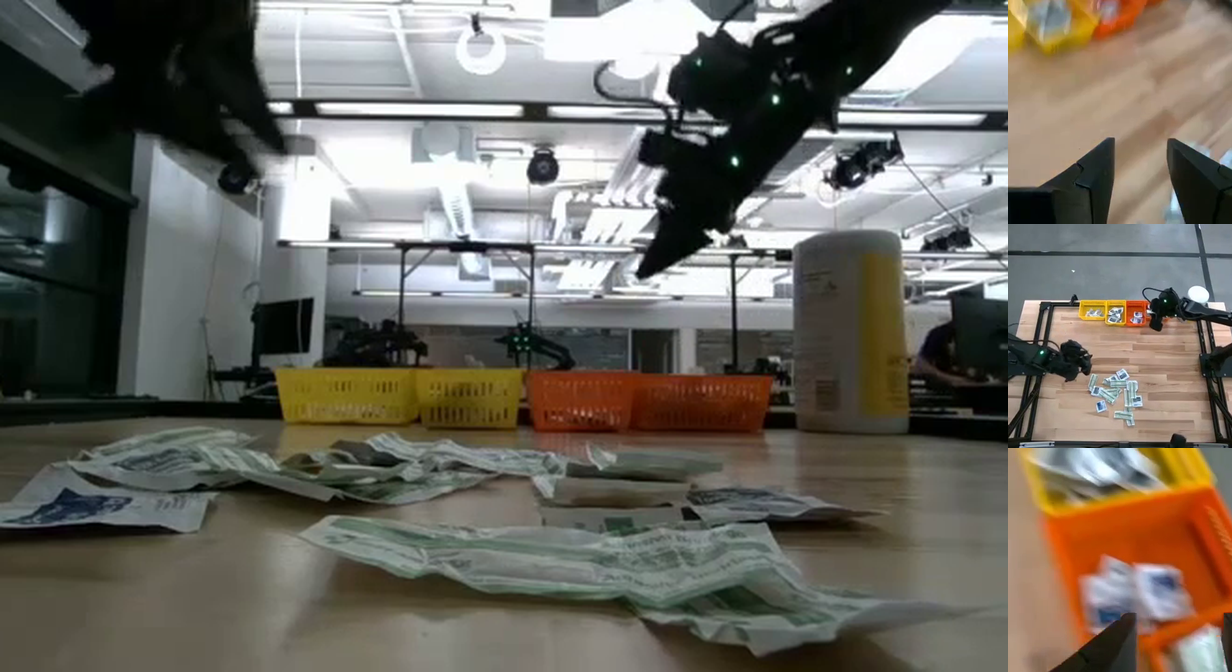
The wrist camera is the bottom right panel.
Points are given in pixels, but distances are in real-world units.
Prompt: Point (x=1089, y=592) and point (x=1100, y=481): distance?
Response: 0.095 m

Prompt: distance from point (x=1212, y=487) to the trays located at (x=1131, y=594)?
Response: 0.120 m

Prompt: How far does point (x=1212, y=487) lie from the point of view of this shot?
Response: 0.263 m

